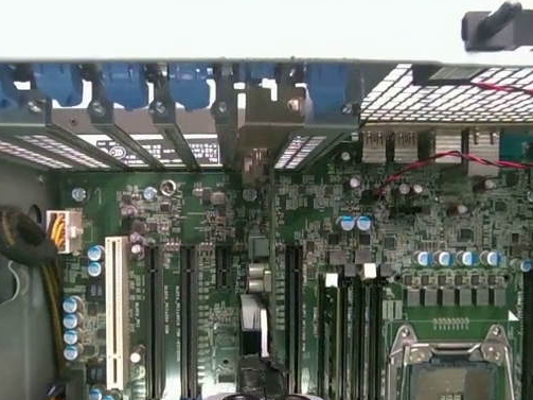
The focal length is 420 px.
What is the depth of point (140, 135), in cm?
16.3
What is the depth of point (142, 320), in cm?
24.5
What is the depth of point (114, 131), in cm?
15.1
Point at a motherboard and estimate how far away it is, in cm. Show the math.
Pixel: (384, 296)
Edge pixels: (65, 276), (522, 304)
Apparent size = sqrt((522 - 65)^2 + (304 - 276)^2) = 458 px
Physical size ≈ 27.4 cm
Distance = focal length * physical size / apparent size = 420 * 27.4 / 458 = 25.1 cm
